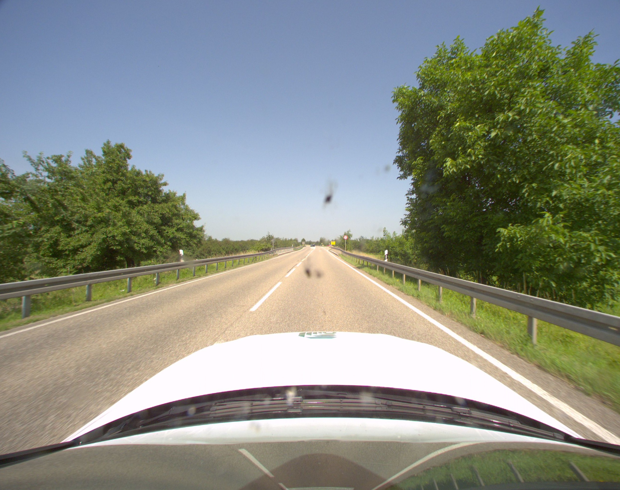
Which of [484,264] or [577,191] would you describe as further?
[484,264]

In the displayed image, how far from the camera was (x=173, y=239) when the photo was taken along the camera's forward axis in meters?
16.6

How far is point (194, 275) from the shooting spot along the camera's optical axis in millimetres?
12819

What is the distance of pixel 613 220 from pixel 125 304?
12159 mm

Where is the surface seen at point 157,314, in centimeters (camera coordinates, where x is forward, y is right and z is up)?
(518, -349, -157)

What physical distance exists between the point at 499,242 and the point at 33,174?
14.8 meters

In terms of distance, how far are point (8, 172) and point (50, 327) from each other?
243 inches

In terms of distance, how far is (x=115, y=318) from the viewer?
4890mm

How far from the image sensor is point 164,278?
1158cm

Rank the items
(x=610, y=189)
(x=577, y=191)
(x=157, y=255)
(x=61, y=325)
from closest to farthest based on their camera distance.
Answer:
(x=61, y=325) → (x=610, y=189) → (x=577, y=191) → (x=157, y=255)

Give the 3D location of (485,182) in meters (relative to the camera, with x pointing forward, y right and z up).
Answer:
(7.82, 5.77, 2.03)

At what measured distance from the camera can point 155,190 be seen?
1483cm

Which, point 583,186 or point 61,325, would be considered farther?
point 583,186

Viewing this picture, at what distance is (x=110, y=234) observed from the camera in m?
10.5

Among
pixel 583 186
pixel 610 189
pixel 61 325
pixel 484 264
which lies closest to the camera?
pixel 61 325

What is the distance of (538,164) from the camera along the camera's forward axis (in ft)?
20.7

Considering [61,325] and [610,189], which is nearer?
[61,325]

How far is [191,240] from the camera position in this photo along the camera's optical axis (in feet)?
49.1

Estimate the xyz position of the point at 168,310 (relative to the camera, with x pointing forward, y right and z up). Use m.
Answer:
(5.50, -3.46, -1.56)

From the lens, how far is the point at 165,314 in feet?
17.1

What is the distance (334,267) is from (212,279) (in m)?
8.03

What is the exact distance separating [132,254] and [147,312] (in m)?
8.51

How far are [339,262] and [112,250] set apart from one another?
49.3 ft
